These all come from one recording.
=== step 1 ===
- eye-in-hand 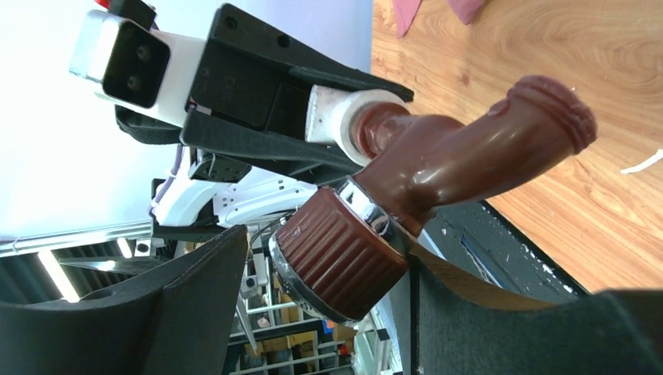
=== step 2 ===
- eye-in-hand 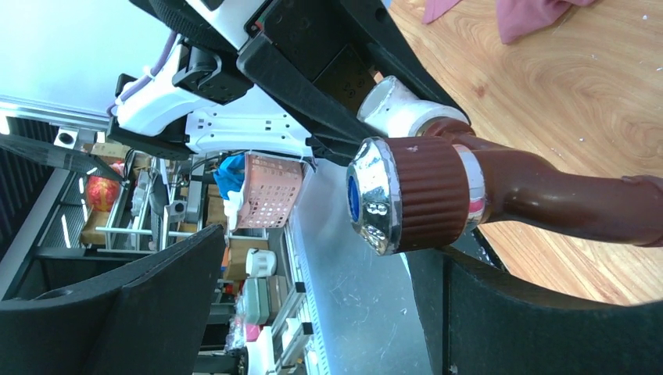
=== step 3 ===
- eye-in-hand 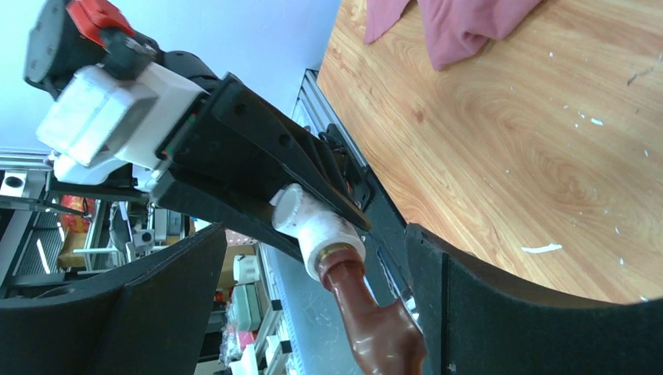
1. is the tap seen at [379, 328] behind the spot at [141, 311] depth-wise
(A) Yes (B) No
A
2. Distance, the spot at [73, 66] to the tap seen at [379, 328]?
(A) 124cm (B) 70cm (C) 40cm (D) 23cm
D
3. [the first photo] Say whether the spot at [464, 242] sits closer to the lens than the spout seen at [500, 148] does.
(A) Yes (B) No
B
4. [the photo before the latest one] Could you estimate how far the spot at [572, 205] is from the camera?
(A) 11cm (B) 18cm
A
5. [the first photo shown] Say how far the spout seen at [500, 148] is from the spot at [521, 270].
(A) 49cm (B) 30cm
B
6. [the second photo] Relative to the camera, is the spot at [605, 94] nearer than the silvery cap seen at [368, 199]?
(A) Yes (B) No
B
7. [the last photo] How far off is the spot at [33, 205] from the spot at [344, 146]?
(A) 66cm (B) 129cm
A
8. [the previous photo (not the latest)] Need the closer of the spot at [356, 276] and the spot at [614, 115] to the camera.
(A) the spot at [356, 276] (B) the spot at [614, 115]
B
